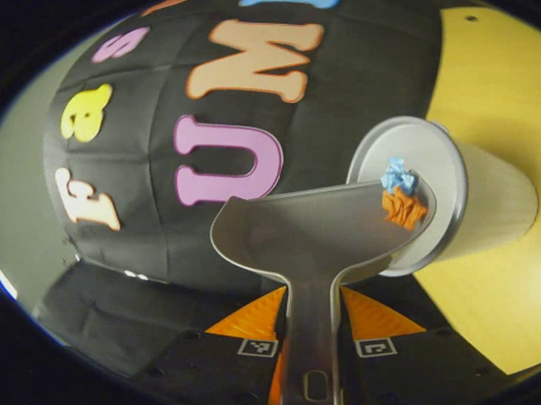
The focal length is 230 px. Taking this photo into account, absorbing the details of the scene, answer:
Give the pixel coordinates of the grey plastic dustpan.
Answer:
(311, 232)

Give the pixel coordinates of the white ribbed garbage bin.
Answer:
(454, 193)

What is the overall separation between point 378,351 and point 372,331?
2.2cm

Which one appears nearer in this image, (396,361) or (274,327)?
(396,361)

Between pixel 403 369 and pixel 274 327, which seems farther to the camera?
pixel 274 327

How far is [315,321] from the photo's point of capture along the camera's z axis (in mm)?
92

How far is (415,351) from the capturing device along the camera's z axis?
5.1 centimetres

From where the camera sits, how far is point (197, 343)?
0.070 meters

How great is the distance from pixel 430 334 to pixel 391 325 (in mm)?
23

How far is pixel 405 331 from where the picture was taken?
72 millimetres

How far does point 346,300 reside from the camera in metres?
0.111

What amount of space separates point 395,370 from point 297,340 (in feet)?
0.159

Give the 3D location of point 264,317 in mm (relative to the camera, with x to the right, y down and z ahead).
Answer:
(-5, 64, 100)

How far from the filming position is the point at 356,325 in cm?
8.3

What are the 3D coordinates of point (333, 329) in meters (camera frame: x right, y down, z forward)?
(0.026, 0.066, 0.085)

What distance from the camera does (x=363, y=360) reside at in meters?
0.054

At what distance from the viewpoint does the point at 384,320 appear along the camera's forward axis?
8.5 cm

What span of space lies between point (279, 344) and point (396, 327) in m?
0.054
